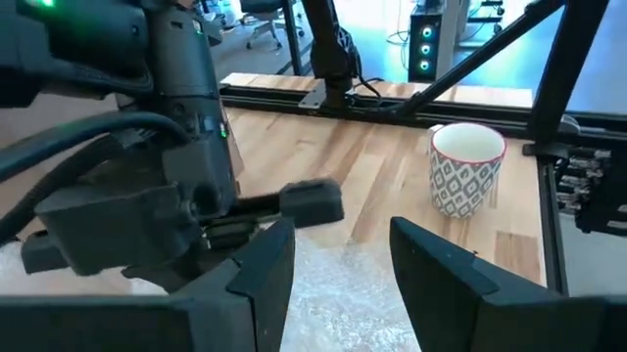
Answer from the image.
the mug approach depth from the gripper tips (centimeters) = 28.0
forward gap from the gripper tips along the tool axis to the bubble wrap at (347,313) (centimeters) = 18.7
lateral gap from the fingertips to the bubble wrap at (347,313) (centimeters; count left as positive) = -2.5
